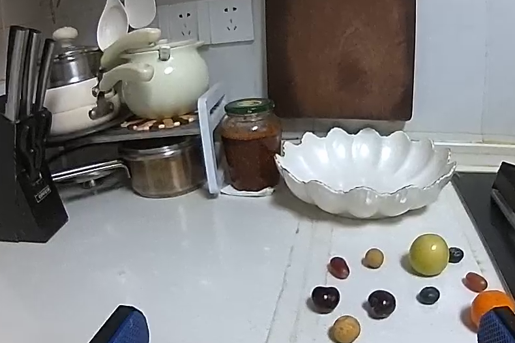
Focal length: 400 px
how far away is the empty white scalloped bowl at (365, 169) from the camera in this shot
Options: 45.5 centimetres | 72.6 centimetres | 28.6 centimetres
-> 72.6 centimetres
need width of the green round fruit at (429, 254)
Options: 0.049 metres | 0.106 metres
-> 0.049 metres
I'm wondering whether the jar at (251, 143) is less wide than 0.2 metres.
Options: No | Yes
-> Yes
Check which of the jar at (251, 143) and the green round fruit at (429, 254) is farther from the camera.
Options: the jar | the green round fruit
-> the jar
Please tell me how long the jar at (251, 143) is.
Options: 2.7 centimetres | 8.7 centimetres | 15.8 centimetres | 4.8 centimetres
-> 15.8 centimetres
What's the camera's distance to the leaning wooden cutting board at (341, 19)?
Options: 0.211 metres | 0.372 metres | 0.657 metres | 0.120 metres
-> 0.657 metres
